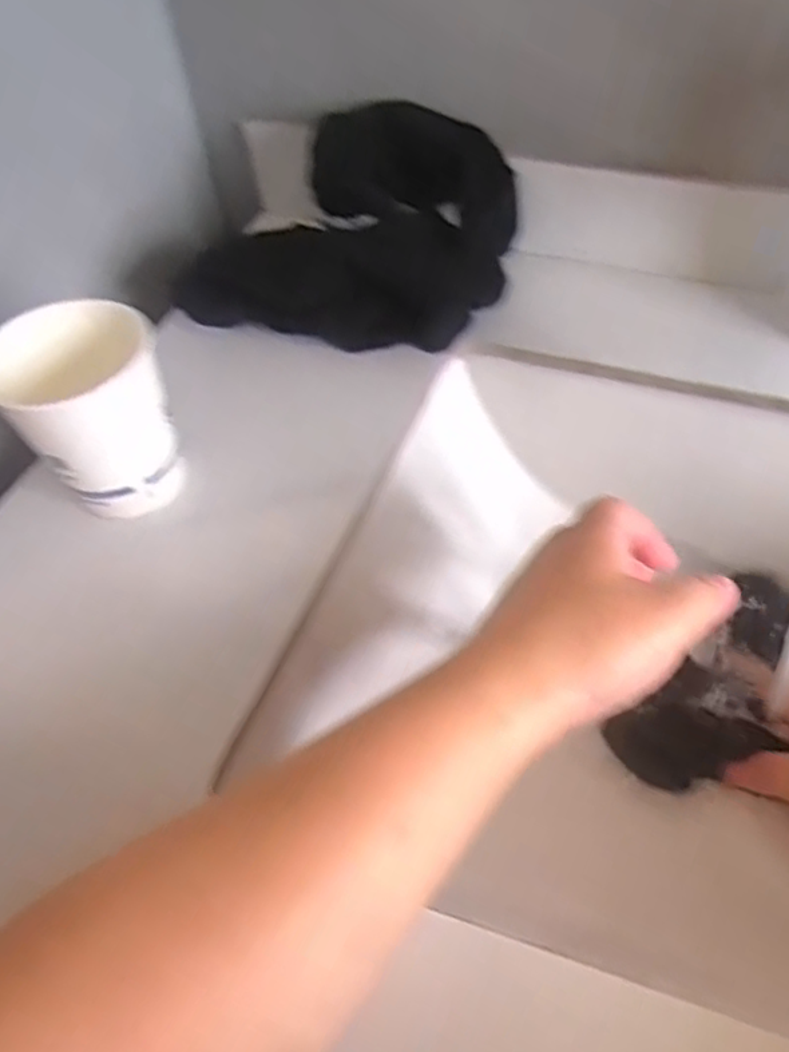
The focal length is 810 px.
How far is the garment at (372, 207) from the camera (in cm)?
47.6
